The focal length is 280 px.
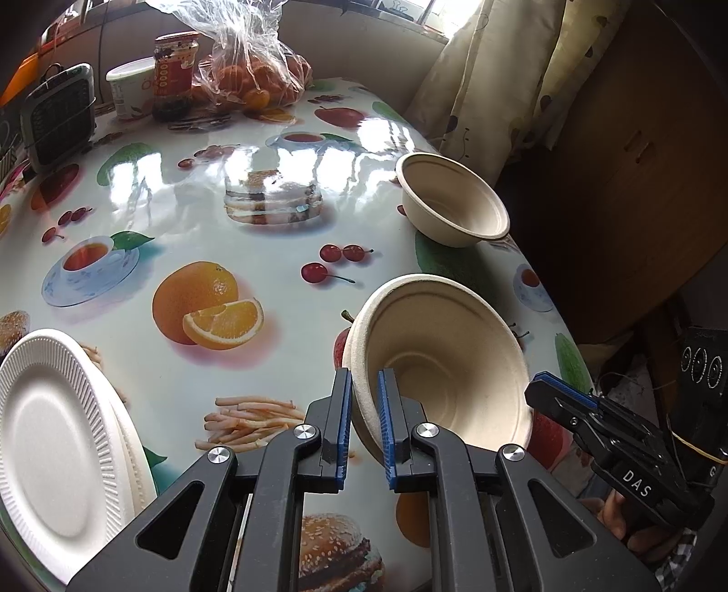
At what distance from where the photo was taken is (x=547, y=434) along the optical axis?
20.5cm

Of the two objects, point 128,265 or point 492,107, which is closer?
point 128,265

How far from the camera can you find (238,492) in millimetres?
62

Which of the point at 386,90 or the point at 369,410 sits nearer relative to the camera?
the point at 369,410

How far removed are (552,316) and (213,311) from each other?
0.351 m

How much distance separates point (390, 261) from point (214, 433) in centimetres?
19.3

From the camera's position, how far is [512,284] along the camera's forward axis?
0.282 m

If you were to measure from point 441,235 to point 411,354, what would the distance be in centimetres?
12.1

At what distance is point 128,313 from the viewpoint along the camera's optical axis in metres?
0.144

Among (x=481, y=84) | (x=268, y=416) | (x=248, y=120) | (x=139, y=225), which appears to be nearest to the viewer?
(x=268, y=416)

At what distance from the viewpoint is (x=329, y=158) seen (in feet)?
0.990

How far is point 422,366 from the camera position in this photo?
0.610ft

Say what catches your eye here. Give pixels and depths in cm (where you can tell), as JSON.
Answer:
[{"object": "white plates", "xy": [59, 437]}, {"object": "desk", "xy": [191, 219], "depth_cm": 19.8}]

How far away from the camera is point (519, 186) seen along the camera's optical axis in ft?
2.719

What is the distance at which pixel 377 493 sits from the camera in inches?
5.75

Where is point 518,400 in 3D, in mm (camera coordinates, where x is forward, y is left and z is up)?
(155, -102, -61)

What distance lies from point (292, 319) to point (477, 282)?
0.186 m

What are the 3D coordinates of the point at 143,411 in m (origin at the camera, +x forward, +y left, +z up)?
(0.121, 0.132, -0.063)
